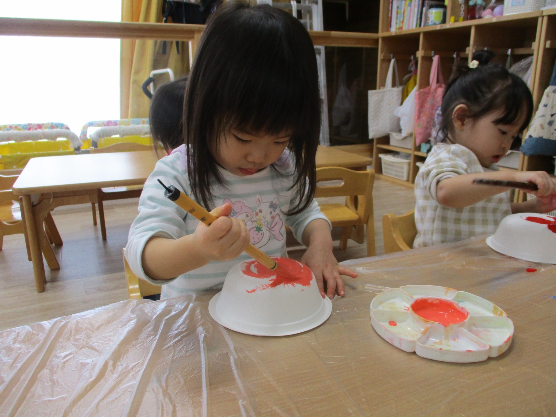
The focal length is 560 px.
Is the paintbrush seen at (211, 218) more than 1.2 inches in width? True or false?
false
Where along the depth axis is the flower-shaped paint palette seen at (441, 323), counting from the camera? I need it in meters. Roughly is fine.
0.69
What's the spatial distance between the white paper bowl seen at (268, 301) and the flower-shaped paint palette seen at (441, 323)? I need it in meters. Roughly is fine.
0.21
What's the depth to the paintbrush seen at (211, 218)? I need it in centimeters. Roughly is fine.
61
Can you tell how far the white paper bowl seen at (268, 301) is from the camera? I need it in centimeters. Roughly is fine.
68
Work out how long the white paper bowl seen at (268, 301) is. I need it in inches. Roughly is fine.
6
